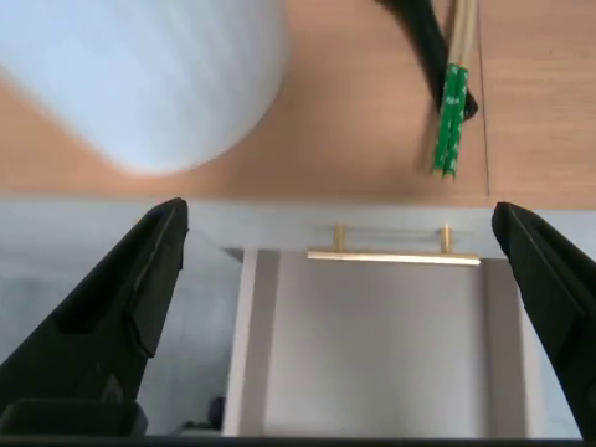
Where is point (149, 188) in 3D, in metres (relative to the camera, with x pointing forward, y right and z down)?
(0.275, -0.099, -0.024)

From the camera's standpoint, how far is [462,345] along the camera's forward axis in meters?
0.579

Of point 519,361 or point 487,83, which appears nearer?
point 487,83

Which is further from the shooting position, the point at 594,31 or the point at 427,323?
the point at 427,323

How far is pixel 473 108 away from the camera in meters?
0.248

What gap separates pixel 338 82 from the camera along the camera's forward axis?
27.8 cm

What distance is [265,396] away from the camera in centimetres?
57.9

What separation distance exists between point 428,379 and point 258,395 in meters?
0.241

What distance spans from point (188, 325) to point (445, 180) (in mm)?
896

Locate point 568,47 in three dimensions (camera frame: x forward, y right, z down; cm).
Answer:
(26.6, 18.2, -11.9)

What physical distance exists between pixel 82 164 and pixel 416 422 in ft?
1.731

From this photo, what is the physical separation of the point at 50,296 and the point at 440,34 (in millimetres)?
1176

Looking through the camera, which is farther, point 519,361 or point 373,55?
point 519,361

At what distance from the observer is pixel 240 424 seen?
1.521 feet

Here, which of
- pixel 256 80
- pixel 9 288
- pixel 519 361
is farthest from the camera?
pixel 9 288

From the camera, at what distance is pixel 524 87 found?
261mm

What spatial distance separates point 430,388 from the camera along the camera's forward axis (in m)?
0.572

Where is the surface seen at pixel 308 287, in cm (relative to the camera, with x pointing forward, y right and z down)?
(63.0, 1.6, 9.9)

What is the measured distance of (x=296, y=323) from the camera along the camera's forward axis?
0.619 m

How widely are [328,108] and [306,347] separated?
42.8cm

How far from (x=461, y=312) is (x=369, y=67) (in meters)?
0.435

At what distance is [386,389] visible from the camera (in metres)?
0.581

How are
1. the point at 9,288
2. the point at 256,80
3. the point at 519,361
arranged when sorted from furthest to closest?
the point at 9,288 > the point at 519,361 > the point at 256,80
